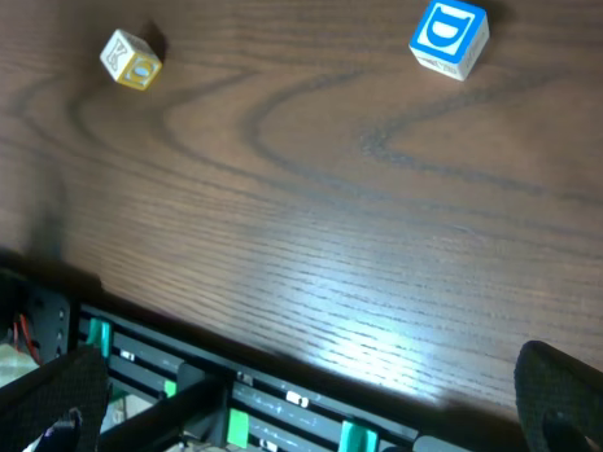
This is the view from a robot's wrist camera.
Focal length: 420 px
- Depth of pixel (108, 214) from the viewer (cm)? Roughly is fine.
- 38cm.
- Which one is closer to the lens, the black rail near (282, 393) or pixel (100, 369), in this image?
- Pixel (100, 369).
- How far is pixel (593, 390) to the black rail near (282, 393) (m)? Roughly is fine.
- 0.24m.
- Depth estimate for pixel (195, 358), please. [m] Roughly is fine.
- 0.32m.
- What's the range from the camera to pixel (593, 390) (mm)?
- 69mm.
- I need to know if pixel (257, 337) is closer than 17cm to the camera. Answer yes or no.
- No.
